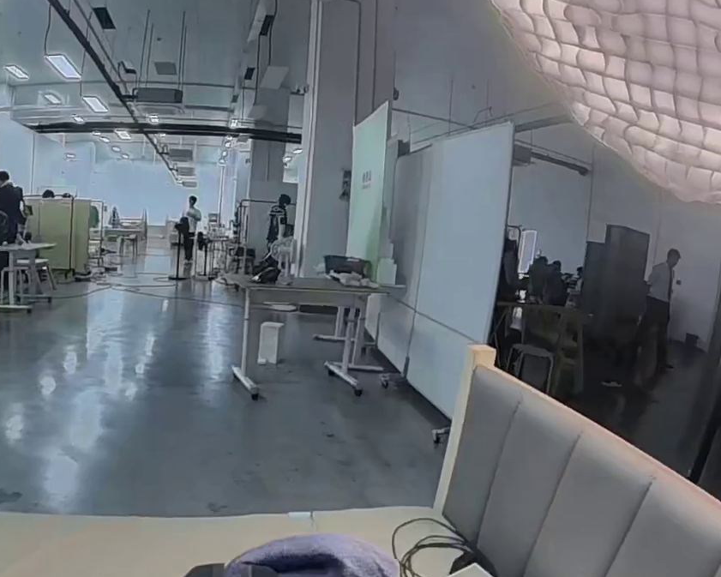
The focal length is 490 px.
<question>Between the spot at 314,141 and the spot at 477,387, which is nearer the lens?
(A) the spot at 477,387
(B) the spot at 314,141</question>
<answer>(A)</answer>
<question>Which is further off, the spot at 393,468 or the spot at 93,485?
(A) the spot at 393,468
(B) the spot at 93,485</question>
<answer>(A)</answer>
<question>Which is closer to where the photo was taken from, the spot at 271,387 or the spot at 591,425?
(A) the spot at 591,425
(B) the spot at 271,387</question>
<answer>(A)</answer>
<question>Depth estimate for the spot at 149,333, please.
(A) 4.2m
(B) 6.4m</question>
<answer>(A)</answer>
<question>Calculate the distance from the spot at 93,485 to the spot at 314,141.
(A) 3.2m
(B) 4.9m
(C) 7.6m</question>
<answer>(B)</answer>
